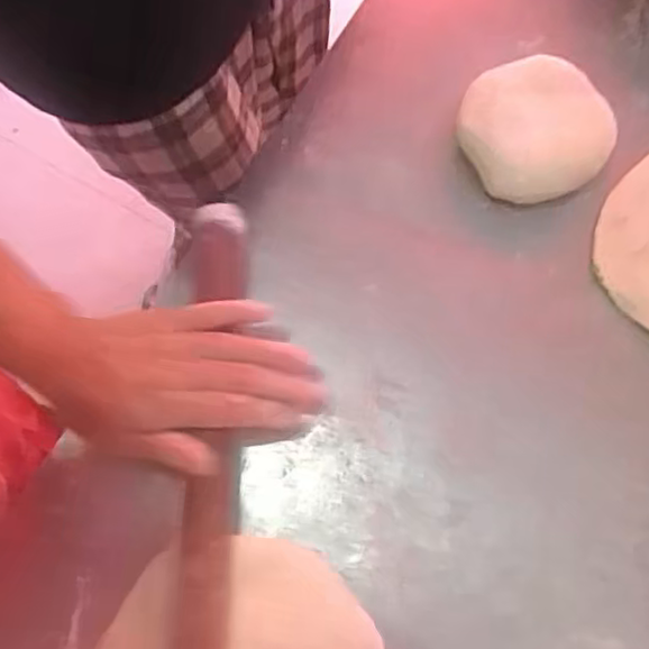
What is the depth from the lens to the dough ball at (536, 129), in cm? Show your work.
Edge pixels: (454, 129), (618, 129)
Actual span across the view ≈ 11.3 cm
Apparent span = 618 - 454 = 164 px
Focal length ≈ 740 px
Distance = focal length · actual span / apparent span = 740 · 11.3 / 164 = 51.0 cm
